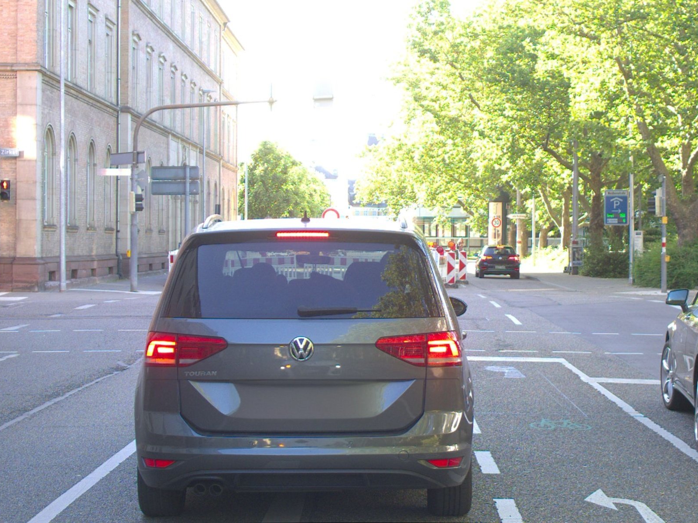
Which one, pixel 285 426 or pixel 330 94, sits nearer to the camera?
pixel 285 426

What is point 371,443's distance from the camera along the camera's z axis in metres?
7.31

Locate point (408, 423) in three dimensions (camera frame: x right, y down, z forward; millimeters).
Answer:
(292, 791, 7324)

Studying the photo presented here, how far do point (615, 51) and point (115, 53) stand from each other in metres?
16.3

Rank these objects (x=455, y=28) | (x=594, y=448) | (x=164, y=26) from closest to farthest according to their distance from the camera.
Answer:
1. (x=594, y=448)
2. (x=164, y=26)
3. (x=455, y=28)

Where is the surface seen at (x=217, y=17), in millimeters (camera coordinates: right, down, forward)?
(-6577, -12115, 74570)

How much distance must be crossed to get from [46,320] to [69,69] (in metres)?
17.2

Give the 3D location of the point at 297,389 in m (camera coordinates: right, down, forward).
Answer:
(-0.25, 0.62, 7.28)

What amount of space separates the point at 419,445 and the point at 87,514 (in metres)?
2.07

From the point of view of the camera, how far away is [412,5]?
66.5 meters

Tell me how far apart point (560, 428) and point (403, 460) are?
4.96m

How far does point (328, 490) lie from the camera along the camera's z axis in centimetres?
731

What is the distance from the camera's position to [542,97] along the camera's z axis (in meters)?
61.5

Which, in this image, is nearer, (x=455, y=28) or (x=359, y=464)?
(x=359, y=464)

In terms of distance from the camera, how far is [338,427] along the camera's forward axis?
7245mm

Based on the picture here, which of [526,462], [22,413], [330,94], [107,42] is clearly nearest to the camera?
[526,462]

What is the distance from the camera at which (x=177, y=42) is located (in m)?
61.1

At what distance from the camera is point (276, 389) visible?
728 centimetres

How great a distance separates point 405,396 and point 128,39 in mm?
45618

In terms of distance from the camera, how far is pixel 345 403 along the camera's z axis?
7.27 m

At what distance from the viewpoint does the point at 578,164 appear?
6554cm

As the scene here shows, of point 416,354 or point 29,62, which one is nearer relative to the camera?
point 416,354

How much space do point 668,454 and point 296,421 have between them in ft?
14.0
